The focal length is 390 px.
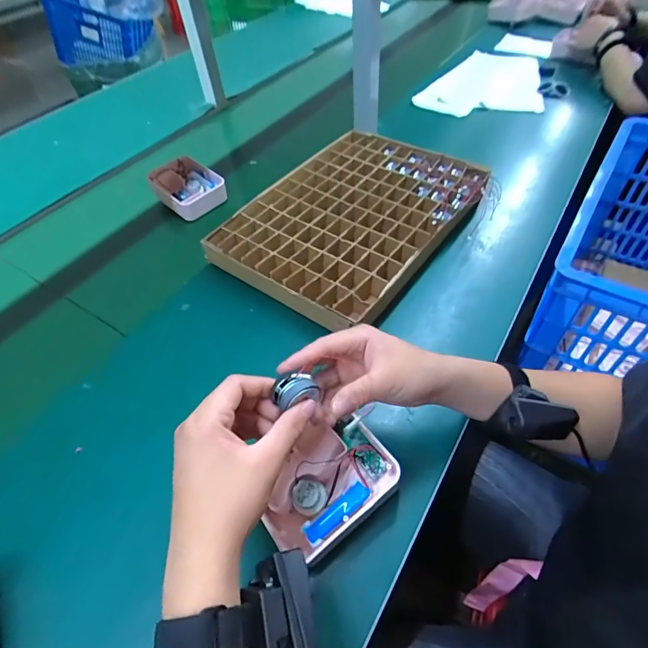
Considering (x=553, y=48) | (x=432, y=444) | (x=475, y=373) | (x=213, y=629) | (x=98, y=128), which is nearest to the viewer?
(x=213, y=629)

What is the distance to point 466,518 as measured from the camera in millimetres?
573

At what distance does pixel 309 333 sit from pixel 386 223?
0.700 ft

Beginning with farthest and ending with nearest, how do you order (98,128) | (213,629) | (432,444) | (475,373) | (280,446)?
(98,128) → (432,444) → (475,373) → (280,446) → (213,629)

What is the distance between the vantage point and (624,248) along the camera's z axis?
86.2 cm

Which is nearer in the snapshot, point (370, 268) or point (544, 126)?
point (370, 268)

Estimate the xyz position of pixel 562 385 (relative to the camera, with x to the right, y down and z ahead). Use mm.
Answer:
(241, 62, 399)

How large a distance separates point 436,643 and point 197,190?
0.77m

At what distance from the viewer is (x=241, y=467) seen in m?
0.26

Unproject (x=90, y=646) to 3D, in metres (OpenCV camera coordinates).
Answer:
(-0.217, 0.300, 0.367)

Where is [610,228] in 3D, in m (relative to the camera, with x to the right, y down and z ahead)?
(0.617, -0.206, 0.851)

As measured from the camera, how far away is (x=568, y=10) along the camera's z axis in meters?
1.30

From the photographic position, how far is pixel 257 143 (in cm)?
104.5

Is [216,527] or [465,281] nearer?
[216,527]

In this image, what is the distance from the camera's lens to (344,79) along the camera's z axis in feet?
2.80

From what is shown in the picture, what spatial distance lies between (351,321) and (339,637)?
0.30 meters

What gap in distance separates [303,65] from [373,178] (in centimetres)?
70.7

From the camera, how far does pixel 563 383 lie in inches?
15.76

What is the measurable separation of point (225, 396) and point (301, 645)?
0.522ft

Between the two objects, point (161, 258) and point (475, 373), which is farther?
point (161, 258)

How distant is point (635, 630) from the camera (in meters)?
0.21

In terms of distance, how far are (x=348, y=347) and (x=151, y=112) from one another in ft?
3.12

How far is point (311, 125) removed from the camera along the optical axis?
3.291 ft
